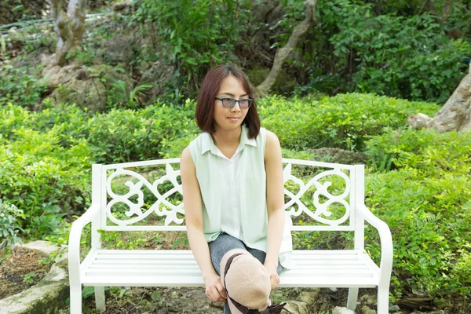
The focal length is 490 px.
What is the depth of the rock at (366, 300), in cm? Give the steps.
Edge pixels: (359, 299), (376, 300)
Actual size ≈ 10.3 cm
Size in pixels = √((376 - 359)² + (300 - 299)²) = 17 px
Distance from the camera = focal length · actual size / size in pixels = 490 · 10.3 / 17 = 296.9 cm
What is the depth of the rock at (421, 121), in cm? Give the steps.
Edge pixels: (407, 120), (431, 120)
Actual size ≈ 27.3 cm
Size in pixels = 431 - 407 = 24 px
Distance from the camera = focal length · actual size / size in pixels = 490 · 27.3 / 24 = 557.4 cm
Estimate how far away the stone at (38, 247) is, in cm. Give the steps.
Edge pixels: (17, 246), (58, 247)
Actual size ≈ 30.5 cm
Size in pixels = √((58 - 17)² + (247 - 246)²) = 41 px
Distance from the camera = focal length · actual size / size in pixels = 490 · 30.5 / 41 = 364.5 cm
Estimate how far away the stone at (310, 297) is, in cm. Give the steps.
Edge pixels: (297, 298), (319, 289)
Actual size ≈ 14.6 cm
Size in pixels = √((319 - 297)² + (298 - 289)²) = 24 px
Distance from the camera = focal length · actual size / size in pixels = 490 · 14.6 / 24 = 298.1 cm
